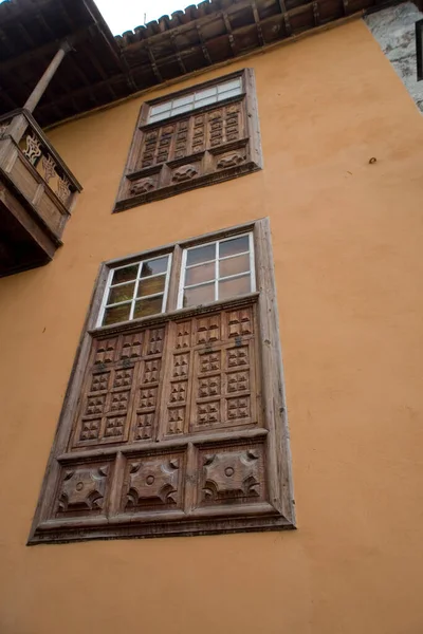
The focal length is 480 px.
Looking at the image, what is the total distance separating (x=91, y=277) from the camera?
4957 millimetres

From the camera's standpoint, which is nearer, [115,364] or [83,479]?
[83,479]

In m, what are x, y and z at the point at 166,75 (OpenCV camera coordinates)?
(-0.72, -3.87, 7.62)

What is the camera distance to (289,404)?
3256 mm

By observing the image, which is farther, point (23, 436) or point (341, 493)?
point (23, 436)

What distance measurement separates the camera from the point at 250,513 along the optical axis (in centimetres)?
282

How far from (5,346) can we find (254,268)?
8.30 feet

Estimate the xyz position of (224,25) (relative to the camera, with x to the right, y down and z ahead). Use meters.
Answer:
(0.20, -4.40, 7.18)

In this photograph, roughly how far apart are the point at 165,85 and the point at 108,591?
23.5 ft

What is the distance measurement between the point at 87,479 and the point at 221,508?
1.07 meters

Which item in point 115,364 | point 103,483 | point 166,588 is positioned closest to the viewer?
point 166,588

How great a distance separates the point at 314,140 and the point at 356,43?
2.15 metres

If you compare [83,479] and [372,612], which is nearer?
[372,612]

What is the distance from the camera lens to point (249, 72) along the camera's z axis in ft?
22.4

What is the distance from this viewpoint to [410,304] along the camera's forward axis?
3.43m

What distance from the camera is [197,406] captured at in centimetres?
347

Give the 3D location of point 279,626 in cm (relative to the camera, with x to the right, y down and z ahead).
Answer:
(35, 158, 244)

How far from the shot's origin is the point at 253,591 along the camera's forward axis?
8.49 feet

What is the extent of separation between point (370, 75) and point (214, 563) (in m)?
5.56

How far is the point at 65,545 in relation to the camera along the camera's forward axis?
3166 millimetres

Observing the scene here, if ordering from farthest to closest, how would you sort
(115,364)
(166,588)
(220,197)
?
1. (220,197)
2. (115,364)
3. (166,588)

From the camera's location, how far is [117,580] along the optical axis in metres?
2.89

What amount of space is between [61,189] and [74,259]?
1265mm
